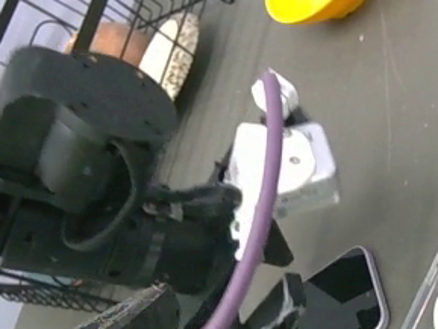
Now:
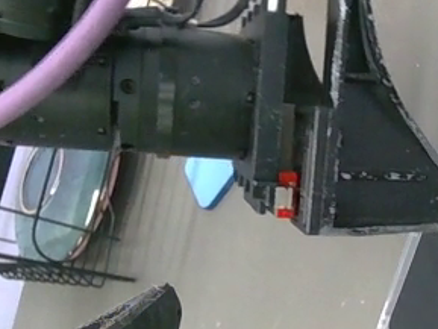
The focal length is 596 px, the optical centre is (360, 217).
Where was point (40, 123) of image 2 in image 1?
moved
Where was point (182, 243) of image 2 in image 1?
hidden
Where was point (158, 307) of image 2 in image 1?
on the gripper
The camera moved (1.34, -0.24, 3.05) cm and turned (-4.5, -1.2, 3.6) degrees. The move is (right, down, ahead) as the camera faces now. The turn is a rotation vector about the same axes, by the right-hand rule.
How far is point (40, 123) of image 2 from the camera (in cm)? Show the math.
In image 1: it moved, so can't triangulate
Estimated depth ≈ 22.8 cm
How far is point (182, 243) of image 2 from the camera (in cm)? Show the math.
In image 1: hidden, so can't triangulate
Estimated depth ≈ 55.4 cm
